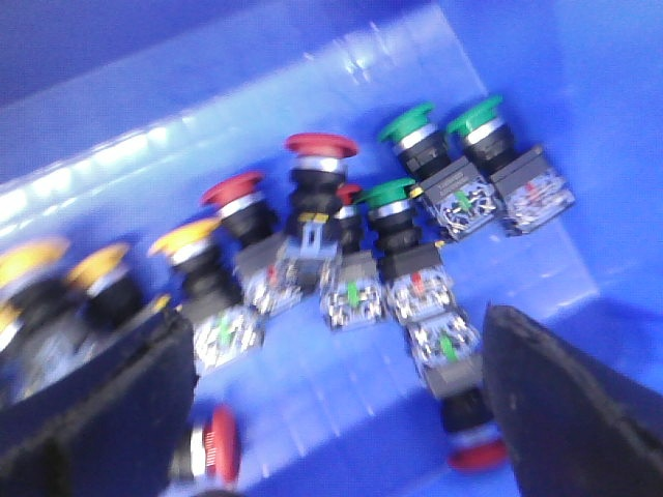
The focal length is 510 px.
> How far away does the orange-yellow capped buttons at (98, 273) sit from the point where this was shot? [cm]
about 26.1 centimeters
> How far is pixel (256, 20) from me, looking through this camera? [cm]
about 31.7 centimeters
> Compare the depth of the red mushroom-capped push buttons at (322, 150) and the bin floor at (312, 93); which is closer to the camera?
the red mushroom-capped push buttons
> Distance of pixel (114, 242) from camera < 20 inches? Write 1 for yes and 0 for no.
1
